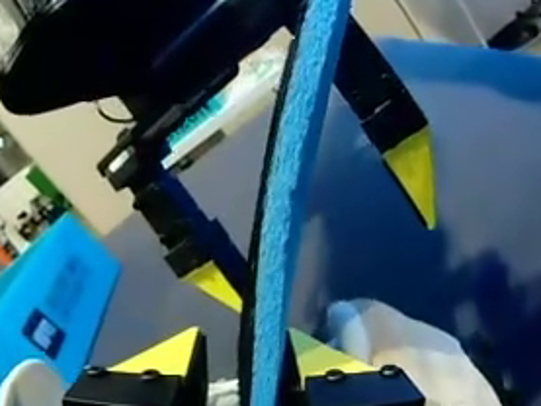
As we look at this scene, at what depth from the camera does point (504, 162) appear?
0.280m

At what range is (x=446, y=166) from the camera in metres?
0.330

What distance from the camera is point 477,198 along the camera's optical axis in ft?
0.905

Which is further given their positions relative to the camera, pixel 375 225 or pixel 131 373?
pixel 375 225

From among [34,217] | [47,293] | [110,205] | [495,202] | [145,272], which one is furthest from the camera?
[34,217]

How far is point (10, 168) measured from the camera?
611.6 centimetres

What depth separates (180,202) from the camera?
183 mm

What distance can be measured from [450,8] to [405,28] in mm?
308

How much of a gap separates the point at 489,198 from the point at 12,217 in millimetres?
7105

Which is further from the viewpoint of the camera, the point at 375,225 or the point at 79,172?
the point at 79,172

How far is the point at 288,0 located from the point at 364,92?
43mm

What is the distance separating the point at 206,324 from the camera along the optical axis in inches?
15.25

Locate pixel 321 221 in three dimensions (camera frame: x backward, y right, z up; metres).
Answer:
(-0.400, 0.049, -0.018)

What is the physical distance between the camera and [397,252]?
0.295 meters

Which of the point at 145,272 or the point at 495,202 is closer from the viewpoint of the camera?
the point at 495,202

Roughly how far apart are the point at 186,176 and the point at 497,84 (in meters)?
0.695

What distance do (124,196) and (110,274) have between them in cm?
199.8

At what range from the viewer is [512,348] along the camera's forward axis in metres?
0.176

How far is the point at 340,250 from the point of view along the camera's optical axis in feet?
1.124

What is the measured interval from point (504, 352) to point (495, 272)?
0.056m

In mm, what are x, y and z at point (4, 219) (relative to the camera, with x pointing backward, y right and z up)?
(-5807, -4360, -346)

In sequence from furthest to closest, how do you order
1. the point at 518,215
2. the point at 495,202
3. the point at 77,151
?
the point at 77,151 → the point at 495,202 → the point at 518,215

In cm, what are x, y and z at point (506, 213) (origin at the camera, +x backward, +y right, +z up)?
(-24.5, 15.9, -1.0)
